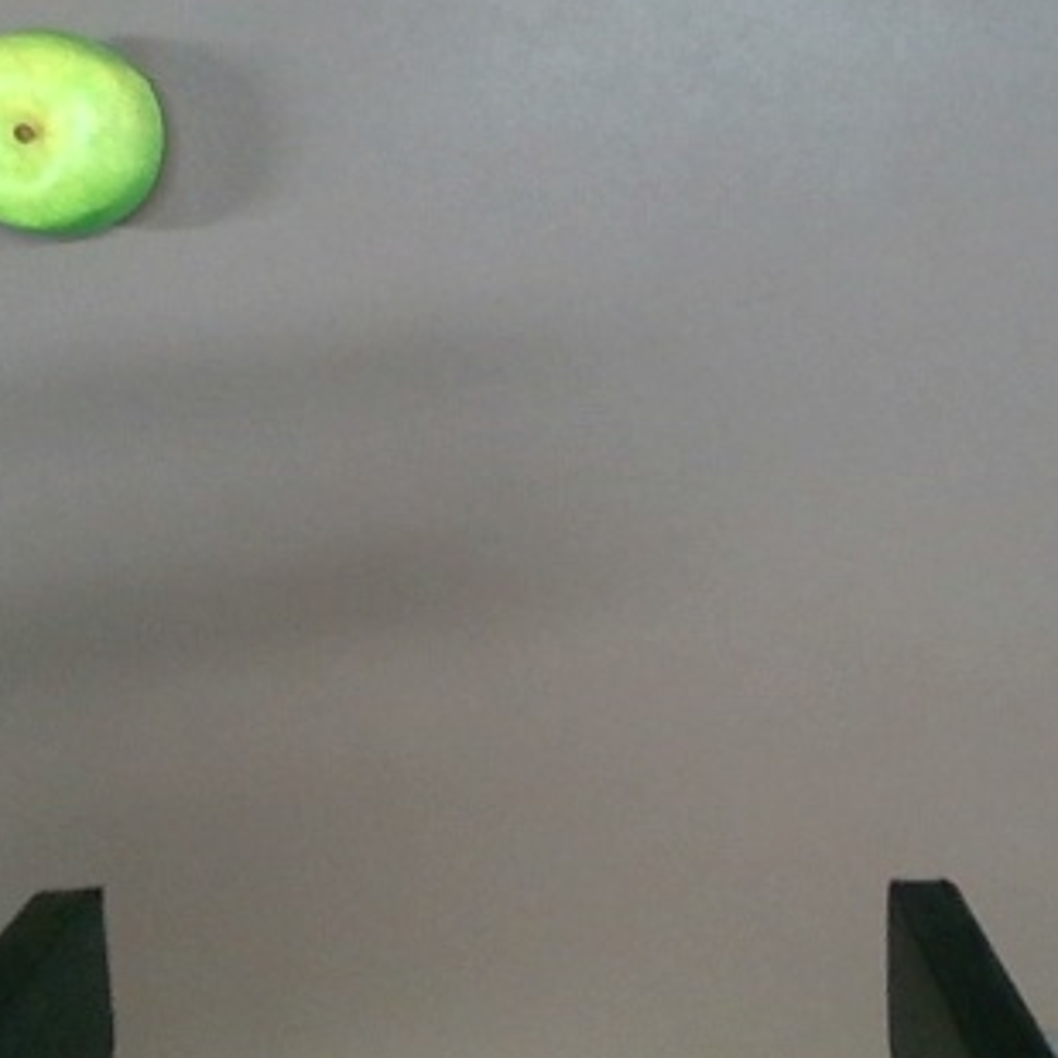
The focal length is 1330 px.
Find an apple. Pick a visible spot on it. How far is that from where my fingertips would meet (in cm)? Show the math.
Where the fingertips would meet: pixel (499, 909), depth ≈ 16.4 cm
Apple: pixel (53, 135), depth ≈ 49.2 cm
Forward = object depth - fingertip depth = 49.2 - 16.4 = 32.8 cm
Right of the fingertips ≈ -18.8 cm
Down from the fingertips ≈ -16.8 cm
Distance = √(forward² + right² + down²) = √(32.8² + (-18.8)² + (-16.8)²) = 41.4 cm
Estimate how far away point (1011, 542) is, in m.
0.61
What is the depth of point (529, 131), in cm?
56.5
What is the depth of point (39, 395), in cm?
57.7
